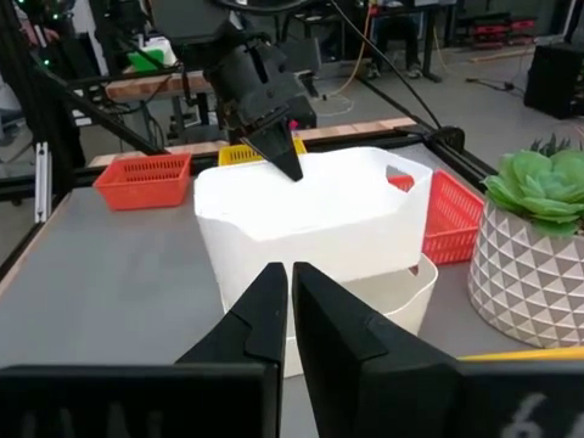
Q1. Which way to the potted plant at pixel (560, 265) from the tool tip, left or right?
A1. Right

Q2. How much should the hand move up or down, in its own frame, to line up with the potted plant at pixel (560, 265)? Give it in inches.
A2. Down by 3.6 inches

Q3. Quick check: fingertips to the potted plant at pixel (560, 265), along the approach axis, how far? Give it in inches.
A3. 7.3 inches

